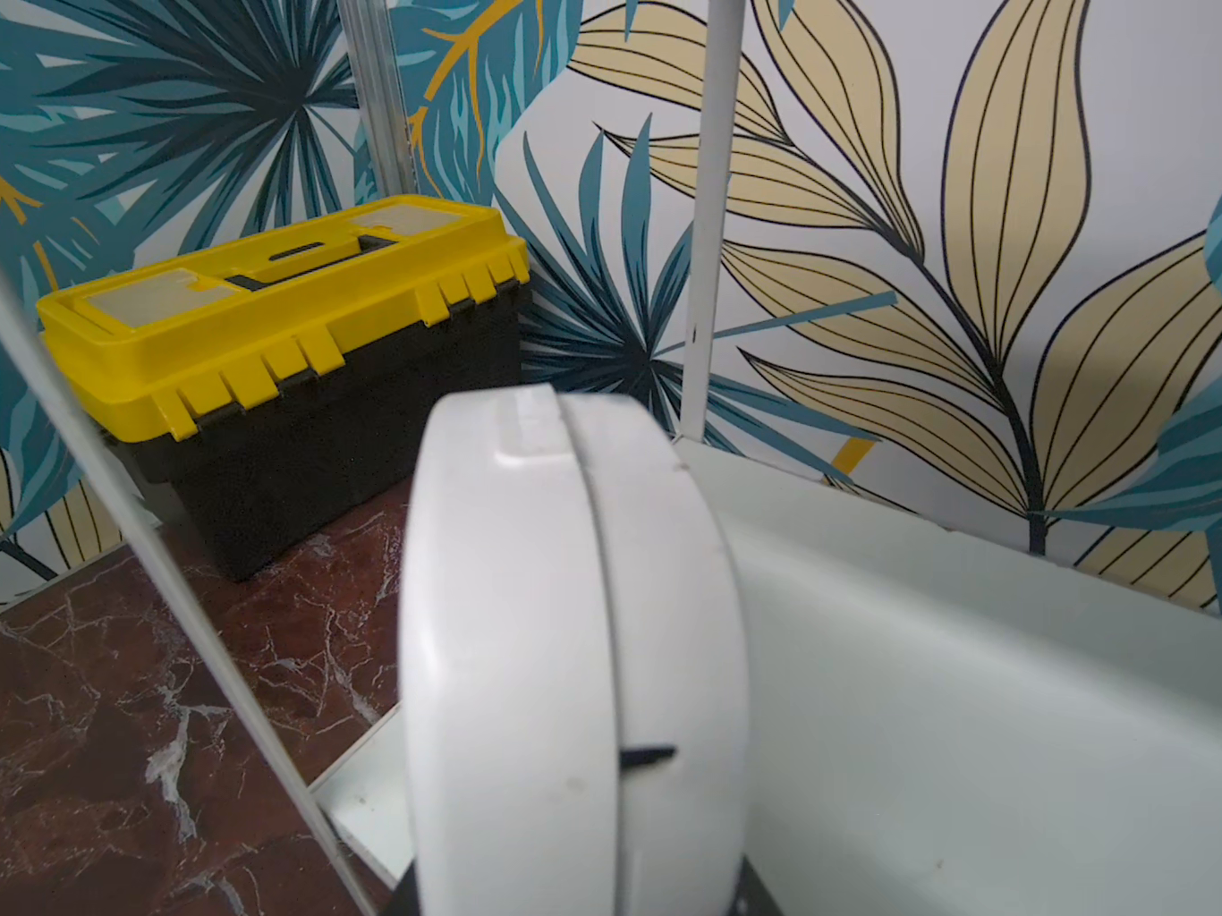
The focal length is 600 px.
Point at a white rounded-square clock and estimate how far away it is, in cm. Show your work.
Location: (568, 696)
Edge pixels: (404, 729), (749, 700)
Size in the image = sqrt((749 - 404)^2 + (729 - 700)^2) = 346 px
Actual size ≈ 3.7 cm
Distance = focal length * actual size / size in the image = 600 * 3.7 / 346 = 6.4 cm
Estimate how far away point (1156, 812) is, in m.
0.14
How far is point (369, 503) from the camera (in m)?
0.53
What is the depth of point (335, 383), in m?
0.44
